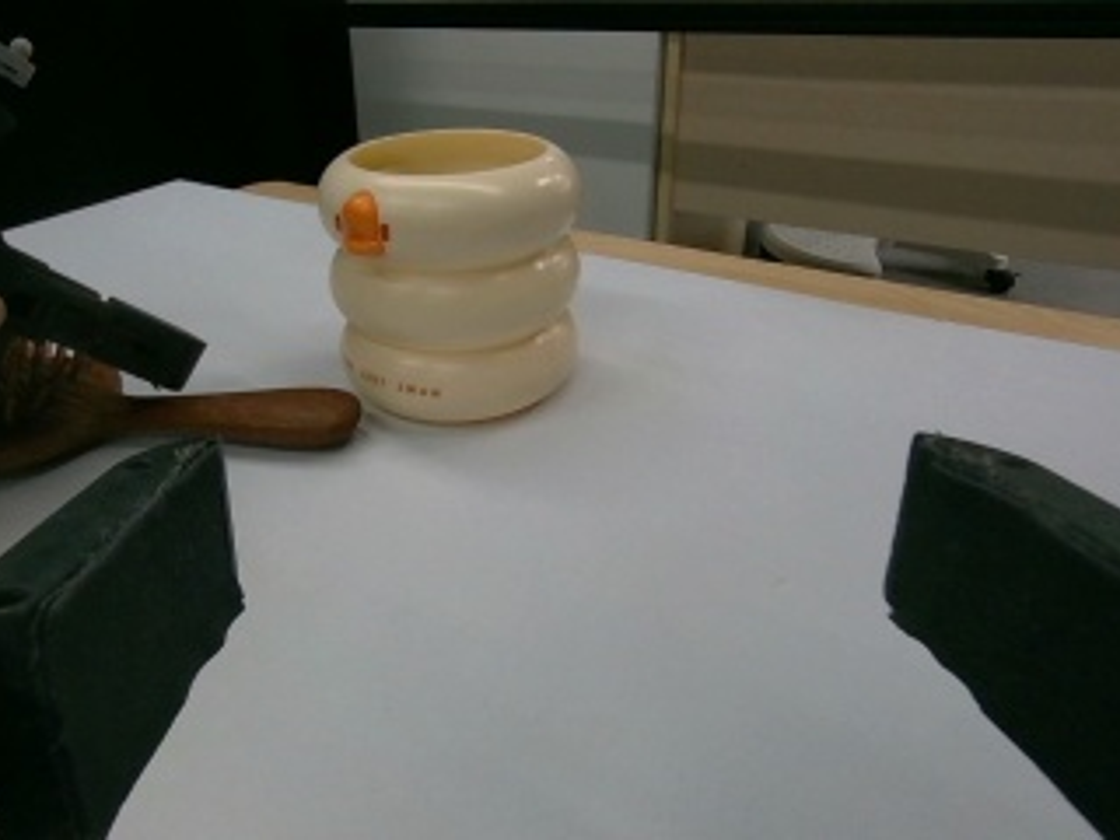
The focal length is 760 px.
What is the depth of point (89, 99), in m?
1.380
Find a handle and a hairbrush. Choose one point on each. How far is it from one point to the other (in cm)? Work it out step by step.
Handle: pixel (281, 418), depth: about 29.1 cm
Hairbrush: pixel (50, 407), depth: about 29.4 cm
Gap across the image: about 9.1 cm
Depth gap = 29.4 - 29.1 = 0.3 cm
Total distance = sqrt(gap across the image^2 + depth gap^2) = sqrt(9.1^2 + 0.3^2) = 9.1 cm
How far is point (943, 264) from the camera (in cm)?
187.6
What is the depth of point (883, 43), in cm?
119.4
